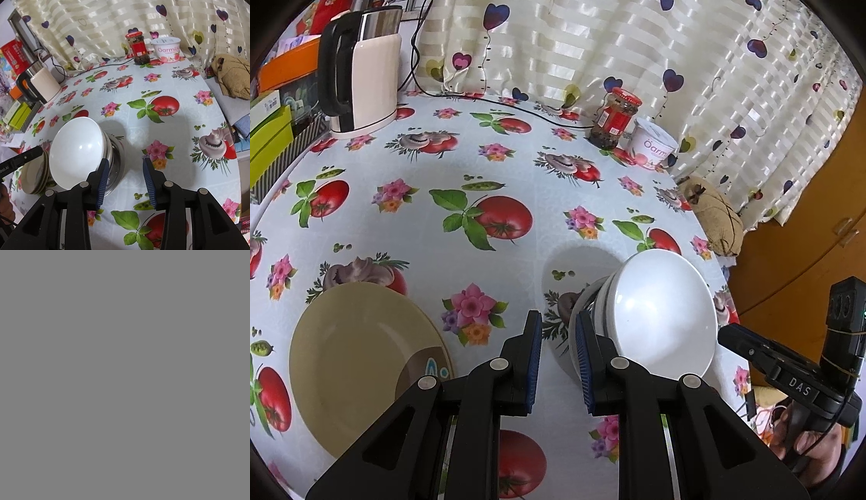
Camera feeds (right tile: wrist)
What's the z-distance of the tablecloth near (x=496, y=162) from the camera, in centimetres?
31.5 cm
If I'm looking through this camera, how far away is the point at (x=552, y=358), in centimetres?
19.5 cm
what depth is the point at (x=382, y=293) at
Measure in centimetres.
14.2 cm
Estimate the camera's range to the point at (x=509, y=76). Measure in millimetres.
410 mm
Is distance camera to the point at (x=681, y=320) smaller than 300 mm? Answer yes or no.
yes
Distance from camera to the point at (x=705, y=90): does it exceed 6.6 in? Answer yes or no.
yes
